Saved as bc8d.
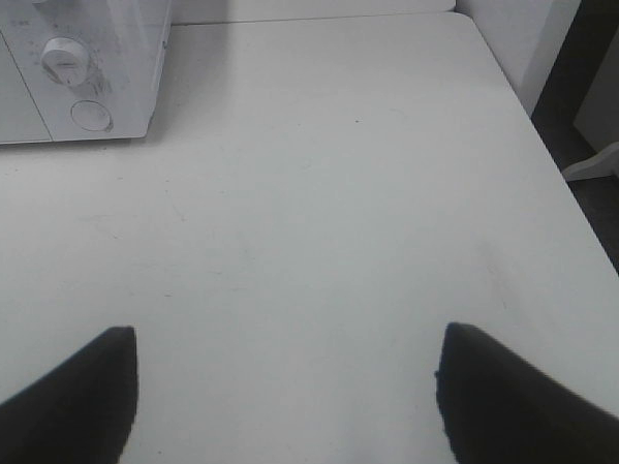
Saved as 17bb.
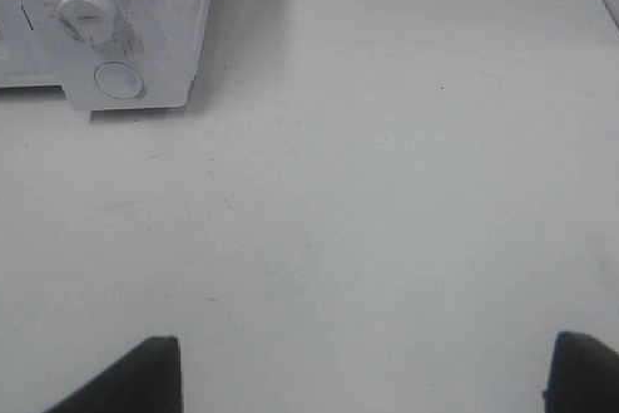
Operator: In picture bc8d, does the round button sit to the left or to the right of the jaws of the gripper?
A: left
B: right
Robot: A
